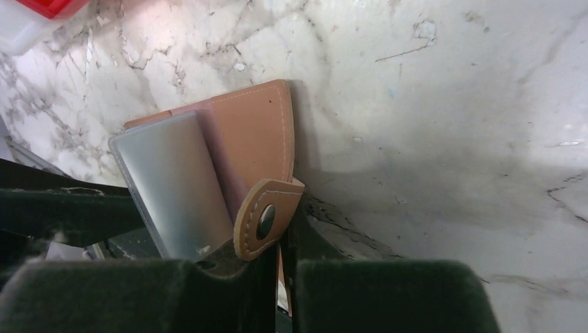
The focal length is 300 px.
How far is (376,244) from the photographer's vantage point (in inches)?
5.15

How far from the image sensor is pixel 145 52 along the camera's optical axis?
0.603ft

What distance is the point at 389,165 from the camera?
11.4 cm

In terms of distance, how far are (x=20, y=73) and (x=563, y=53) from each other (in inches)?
19.52

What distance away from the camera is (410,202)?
11.4cm

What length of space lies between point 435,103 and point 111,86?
0.761 ft

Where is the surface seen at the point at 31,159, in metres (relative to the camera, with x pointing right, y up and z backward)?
(-0.442, 0.015, -0.497)

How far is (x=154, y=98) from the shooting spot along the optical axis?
7.75 inches

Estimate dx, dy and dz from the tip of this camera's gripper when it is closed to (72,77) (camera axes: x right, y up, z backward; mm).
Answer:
(-196, 101, -118)

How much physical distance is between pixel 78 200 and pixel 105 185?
11 mm

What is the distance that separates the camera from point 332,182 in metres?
0.133

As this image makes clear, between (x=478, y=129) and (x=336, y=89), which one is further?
(x=336, y=89)

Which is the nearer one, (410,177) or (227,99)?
(410,177)

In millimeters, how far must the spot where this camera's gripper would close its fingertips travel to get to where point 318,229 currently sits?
20

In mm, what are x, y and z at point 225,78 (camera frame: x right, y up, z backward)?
(-35, 45, -149)

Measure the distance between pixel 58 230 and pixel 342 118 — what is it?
0.136 metres

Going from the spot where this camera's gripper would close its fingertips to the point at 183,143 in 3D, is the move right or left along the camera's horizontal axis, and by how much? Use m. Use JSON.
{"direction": "left", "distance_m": 0.045}

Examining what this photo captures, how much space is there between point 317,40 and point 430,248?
9.0cm

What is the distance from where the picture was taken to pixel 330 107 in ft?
0.392

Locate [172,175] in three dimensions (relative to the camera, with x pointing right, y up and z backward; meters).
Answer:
(-0.053, -0.003, -0.129)

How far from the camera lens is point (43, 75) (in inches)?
12.36

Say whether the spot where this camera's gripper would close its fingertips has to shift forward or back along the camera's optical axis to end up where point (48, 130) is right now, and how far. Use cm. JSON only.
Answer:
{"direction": "forward", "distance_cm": 22.9}

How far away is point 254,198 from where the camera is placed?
0.267ft

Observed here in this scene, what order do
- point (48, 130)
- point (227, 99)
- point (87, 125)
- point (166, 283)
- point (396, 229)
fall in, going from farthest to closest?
1. point (48, 130)
2. point (87, 125)
3. point (227, 99)
4. point (396, 229)
5. point (166, 283)

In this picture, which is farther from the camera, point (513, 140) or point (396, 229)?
point (396, 229)

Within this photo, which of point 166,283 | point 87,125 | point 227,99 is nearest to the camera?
point 166,283
